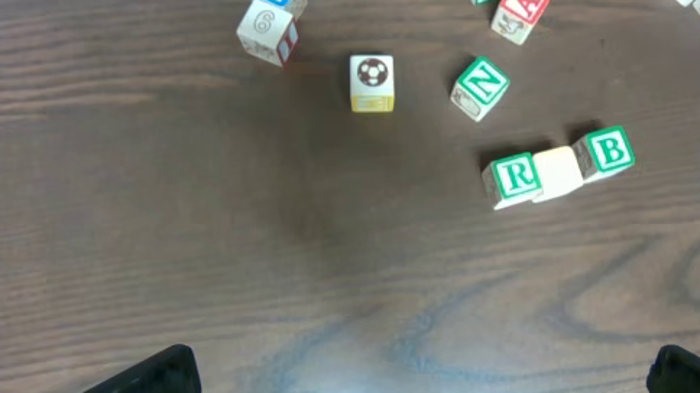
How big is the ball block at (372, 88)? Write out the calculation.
Physical size ~ 3.9 cm
Opposite edges: (372, 55), (372, 111)
Size in pixels = 111 - 55 = 56 px
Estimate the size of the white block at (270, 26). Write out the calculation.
Physical size ~ 3.7 cm
Opposite edges: (256, 57), (279, 10)
Size in pixels = sqrt((279 - 256)**2 + (57 - 10)**2) = 52 px
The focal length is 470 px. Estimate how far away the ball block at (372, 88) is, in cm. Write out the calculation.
Distance from the camera = focal length * physical size / size in pixels = 470 * 3.9 / 56 = 32.7 cm
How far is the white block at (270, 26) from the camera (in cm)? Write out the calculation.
Distance from the camera = focal length * physical size / size in pixels = 470 * 3.7 / 52 = 33.4 cm
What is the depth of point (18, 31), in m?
0.34
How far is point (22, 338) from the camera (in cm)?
29.9
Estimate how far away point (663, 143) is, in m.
0.37
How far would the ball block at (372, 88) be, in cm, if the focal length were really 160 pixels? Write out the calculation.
Distance from the camera = focal length * physical size / size in pixels = 160 * 3.9 / 56 = 11.1 cm
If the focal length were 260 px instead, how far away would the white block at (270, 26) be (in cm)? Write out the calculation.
Distance from the camera = focal length * physical size / size in pixels = 260 * 3.7 / 52 = 18.5 cm
